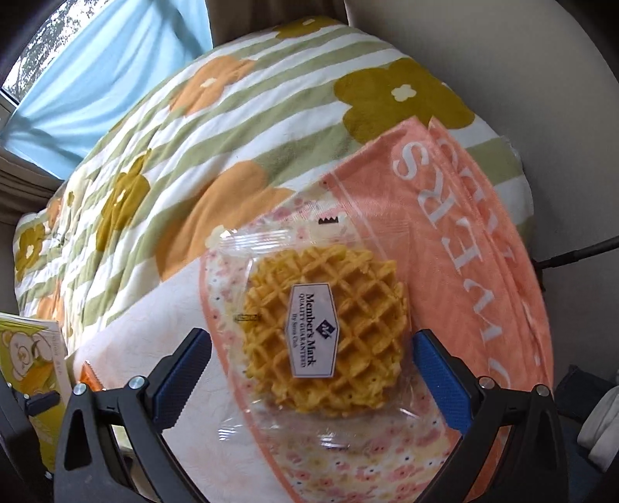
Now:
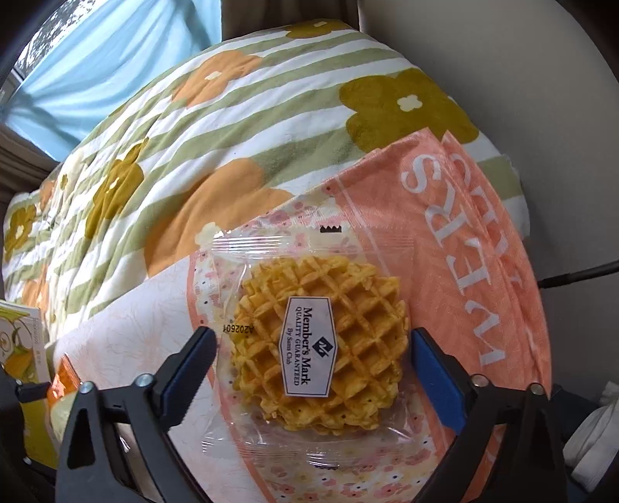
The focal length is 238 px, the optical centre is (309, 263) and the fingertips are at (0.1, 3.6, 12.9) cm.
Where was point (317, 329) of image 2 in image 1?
[319, 313]
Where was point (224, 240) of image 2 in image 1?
[231, 239]
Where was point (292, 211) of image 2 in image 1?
[293, 207]
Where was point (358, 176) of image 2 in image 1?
[352, 168]
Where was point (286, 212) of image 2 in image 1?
[288, 208]
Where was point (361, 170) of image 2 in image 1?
[354, 162]
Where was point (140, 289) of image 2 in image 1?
[154, 294]
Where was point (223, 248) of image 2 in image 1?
[230, 246]
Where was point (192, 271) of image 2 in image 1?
[203, 270]
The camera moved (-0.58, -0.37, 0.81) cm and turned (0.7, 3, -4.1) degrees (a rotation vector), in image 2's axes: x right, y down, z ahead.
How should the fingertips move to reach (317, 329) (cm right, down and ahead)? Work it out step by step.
Match in image 1: (319, 313)
Lens distortion: small
Without the rotation = (319, 313) rotated by (-0.7, -3, 4.1) degrees = (303, 316)
Shift in x = 303 - 317 = -14 px
Pixels from centre = 303 - 309 = -6 px
Depth = (focal length * move right - pixels from centre * move ahead) / shift = (238 * (-0.58) - (-6) * 0.81) / (-14) = (-138.04 - (-4.86)) / (-14) = -133.18 / (-14) = 9.5 cm
Right of the camera = (x - centre x) * depth / focal length = (317 - 309) * 9.5 / 238 = 0.3 cm
Down from the camera = (y - centre y) * depth / focal length = (329 - 263) * 9.5 / 238 = 2.6 cm
From the fingertips = (right, down, depth) - fingertips = (0.3, 2.6, 9.5) - (0.1, 3.6, 12.9) = (0.2, -1.0, -3.4) cm
Between the fingers? maybe
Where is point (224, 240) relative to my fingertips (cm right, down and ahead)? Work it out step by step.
Match in image 1: (231, 239)
Lens distortion: small
Without the rotation = (231, 239) rotated by (-0.7, -3, 4.1) degrees = (219, 235)
Shift in x = 219 - 224 = -5 px, too small to triangulate
Estimated depth ≈ 14.3 cm
Right of the camera ≈ -5.4 cm
Down from the camera ≈ -1.4 cm
From the fingertips = (right, down, depth) - fingertips = (-5.4, -1.4, 14.3) - (0.1, 3.6, 12.9) = (-5.5, -5.0, 1.4) cm
Between the fingers? no
